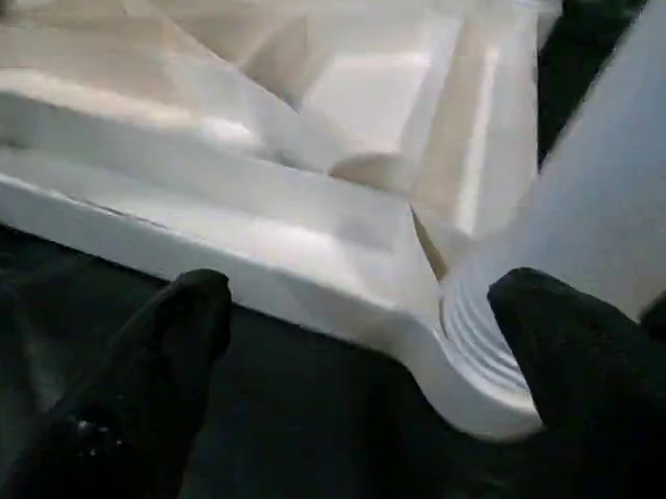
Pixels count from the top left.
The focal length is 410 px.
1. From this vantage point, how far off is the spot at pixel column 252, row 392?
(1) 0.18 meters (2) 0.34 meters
1
